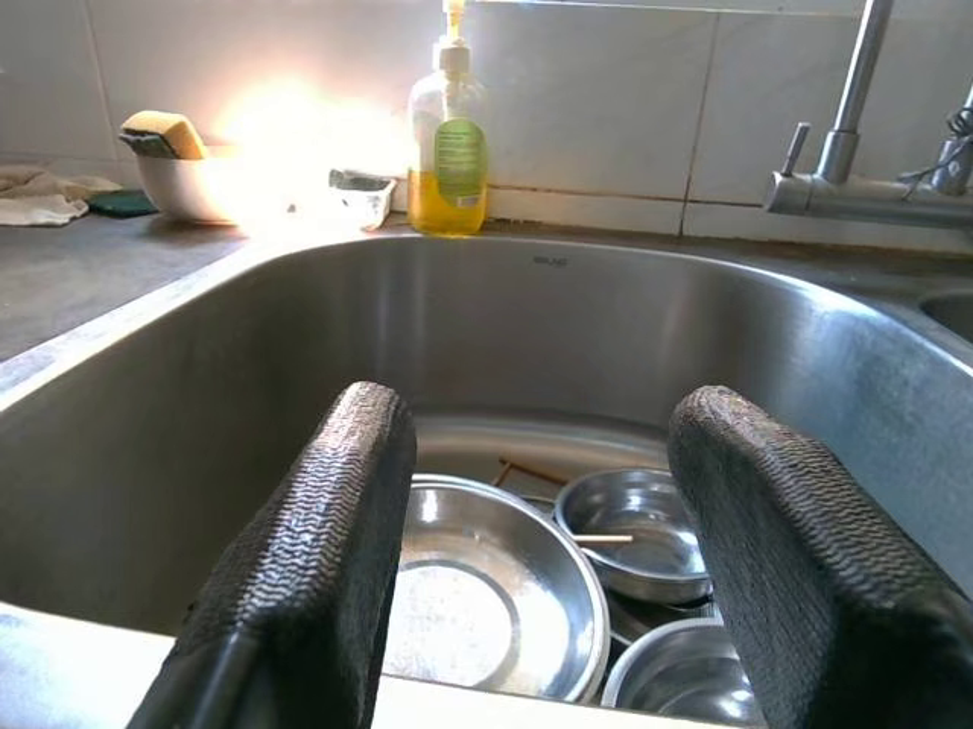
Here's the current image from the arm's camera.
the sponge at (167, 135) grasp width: 1.4 in
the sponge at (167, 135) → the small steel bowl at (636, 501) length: 18.4 in
